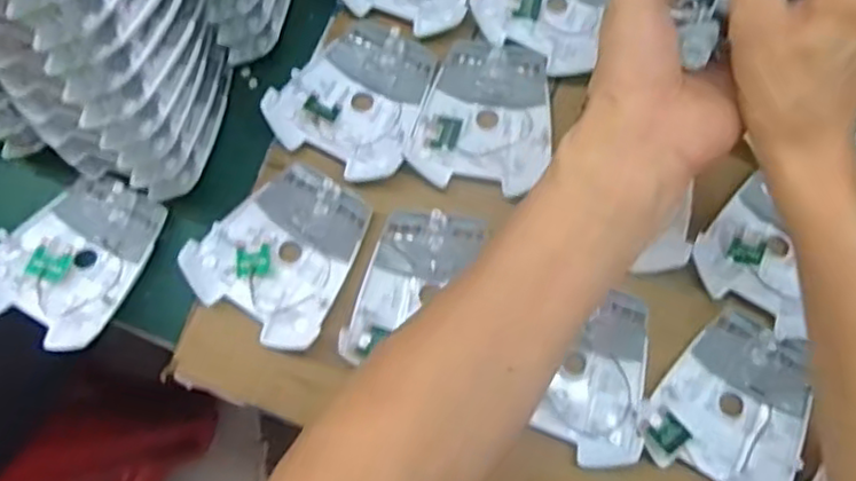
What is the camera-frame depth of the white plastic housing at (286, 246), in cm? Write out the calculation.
Edges: (347, 189), (262, 344)
Real size across the line of sight ~ 11.7 cm
Size in the image = sqrt((347 - 262)**2 + (344 - 189)**2) = 177 px
Focal length ~ 730 px
Distance = focal length * real size / size in the image = 730 * 11.7 / 177 = 48.3 cm
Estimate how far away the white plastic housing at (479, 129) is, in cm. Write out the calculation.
Edges: (509, 45), (509, 200)
Real size across the line of sight ~ 10.8 cm
Size in the image = 200 - 45 = 155 px
Distance = focal length * real size / size in the image = 730 * 10.8 / 155 = 50.9 cm
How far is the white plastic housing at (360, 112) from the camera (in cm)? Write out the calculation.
Edges: (415, 40), (344, 179)
Real size across the line of sight ~ 10.9 cm
Size in the image = sqrt((415 - 344)**2 + (179 - 40)**2) = 156 px
Distance = focal length * real size / size in the image = 730 * 10.9 / 156 = 51.0 cm
